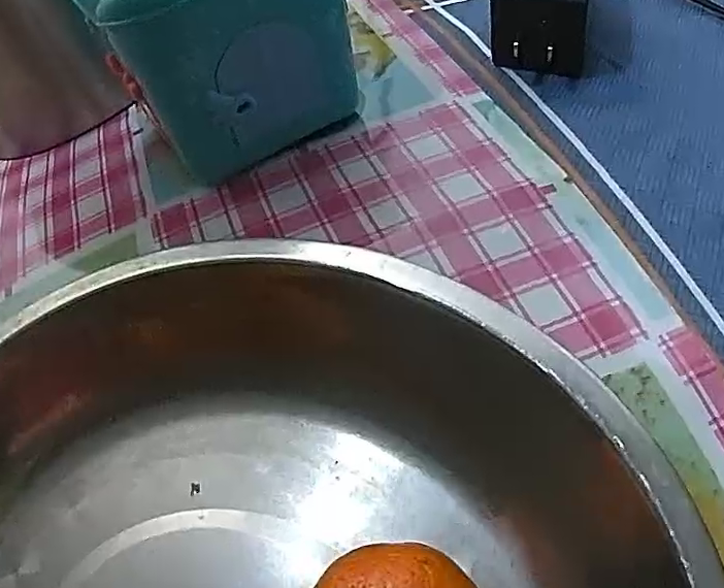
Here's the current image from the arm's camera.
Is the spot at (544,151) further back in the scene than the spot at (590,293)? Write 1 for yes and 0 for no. 1
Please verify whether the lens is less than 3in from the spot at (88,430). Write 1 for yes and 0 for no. 0
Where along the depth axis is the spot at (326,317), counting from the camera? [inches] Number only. 5.9
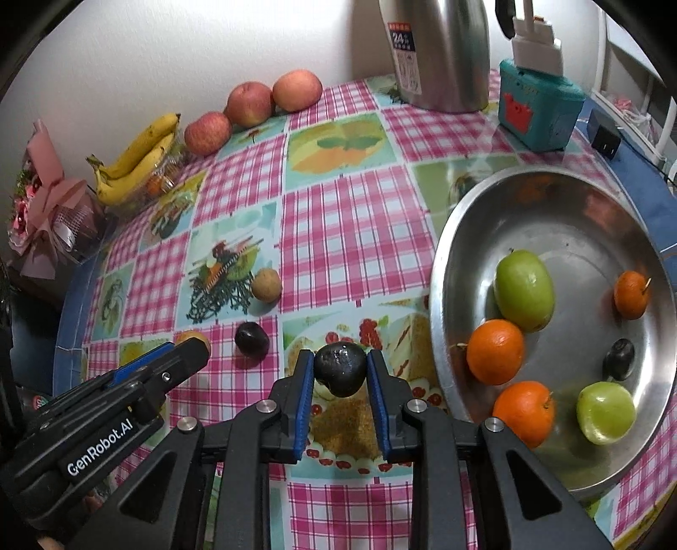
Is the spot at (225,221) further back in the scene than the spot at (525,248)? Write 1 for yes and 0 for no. 1
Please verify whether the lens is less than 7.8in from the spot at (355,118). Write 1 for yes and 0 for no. 0
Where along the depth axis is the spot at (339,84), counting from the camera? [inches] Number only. 12.6
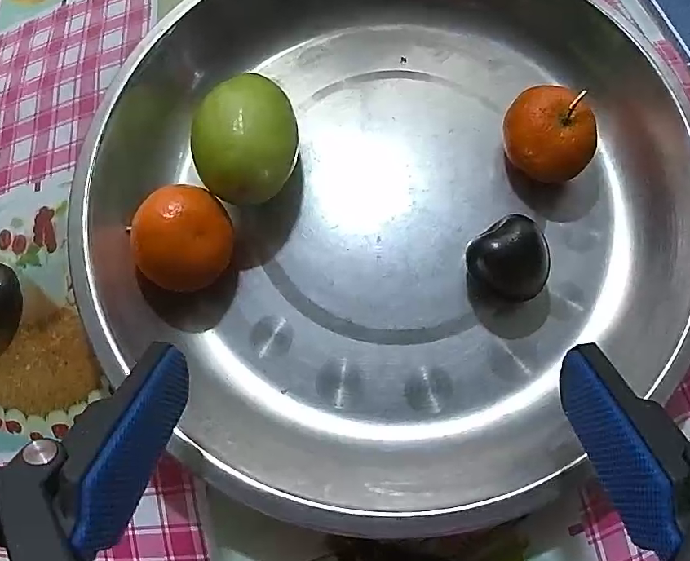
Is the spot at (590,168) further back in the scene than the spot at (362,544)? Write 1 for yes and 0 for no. 1
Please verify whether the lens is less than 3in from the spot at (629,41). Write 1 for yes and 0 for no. 0
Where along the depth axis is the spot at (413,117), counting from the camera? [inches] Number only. 7.5
